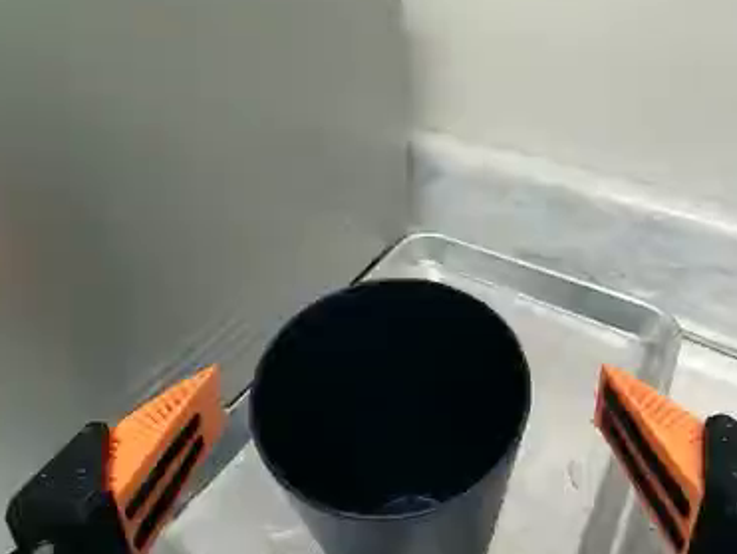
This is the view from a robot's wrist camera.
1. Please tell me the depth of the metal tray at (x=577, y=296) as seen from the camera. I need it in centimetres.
~37.6 centimeters
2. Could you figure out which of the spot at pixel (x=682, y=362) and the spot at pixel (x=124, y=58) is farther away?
The spot at pixel (x=682, y=362)
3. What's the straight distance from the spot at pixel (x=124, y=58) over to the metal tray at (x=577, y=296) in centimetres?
~33.8 centimeters
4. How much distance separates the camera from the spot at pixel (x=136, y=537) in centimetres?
~12.7 centimeters
